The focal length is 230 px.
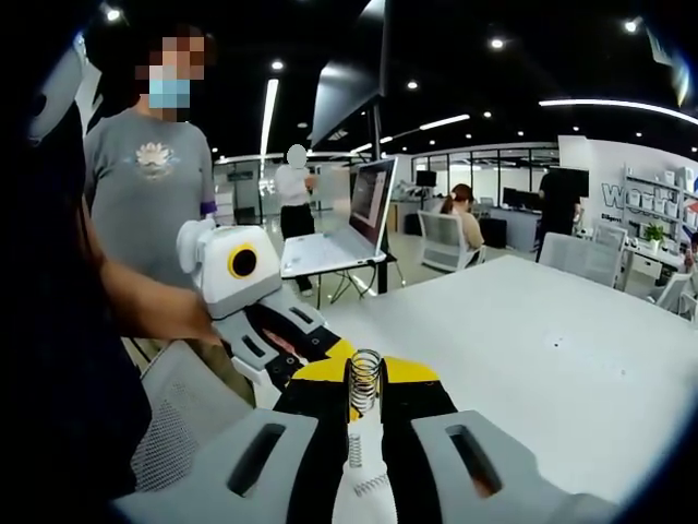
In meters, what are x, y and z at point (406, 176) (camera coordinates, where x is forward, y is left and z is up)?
(5.337, -1.170, 1.985)

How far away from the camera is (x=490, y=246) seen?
4439 mm

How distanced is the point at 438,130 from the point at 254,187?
4.718 meters

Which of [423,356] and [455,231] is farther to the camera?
[455,231]

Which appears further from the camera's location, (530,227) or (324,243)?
(530,227)

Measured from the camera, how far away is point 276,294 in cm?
20.2

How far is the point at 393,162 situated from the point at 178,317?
555 millimetres

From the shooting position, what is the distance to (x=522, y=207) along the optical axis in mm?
4238

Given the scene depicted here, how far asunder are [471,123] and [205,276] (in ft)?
18.826

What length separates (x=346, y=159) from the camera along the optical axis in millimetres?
4743

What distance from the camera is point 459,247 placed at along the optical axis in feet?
6.077

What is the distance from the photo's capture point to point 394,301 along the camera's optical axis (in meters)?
0.664

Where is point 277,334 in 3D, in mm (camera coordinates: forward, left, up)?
(183, 70, -66)

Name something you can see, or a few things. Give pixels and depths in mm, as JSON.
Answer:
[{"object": "laptop", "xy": [333, 246], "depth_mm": 701}]

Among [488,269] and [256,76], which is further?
[256,76]

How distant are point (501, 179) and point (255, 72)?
18.643 ft

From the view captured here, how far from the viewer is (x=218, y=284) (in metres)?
0.150

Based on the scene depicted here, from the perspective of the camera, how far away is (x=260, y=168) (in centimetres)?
488.8
